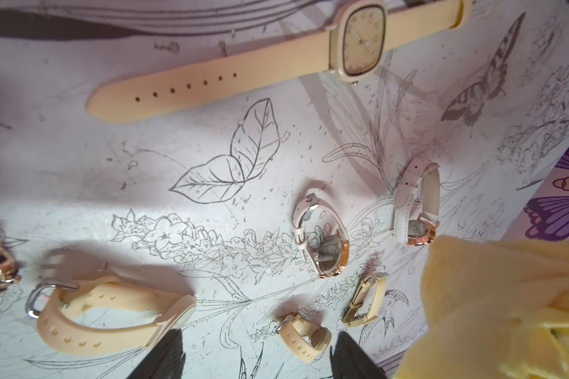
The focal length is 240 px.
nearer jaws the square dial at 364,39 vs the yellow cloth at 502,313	The yellow cloth
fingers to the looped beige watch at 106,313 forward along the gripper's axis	3.4 cm
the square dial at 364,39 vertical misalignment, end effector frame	10.6 cm up
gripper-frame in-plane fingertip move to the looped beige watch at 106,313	8.7 cm left / 2.3 cm down
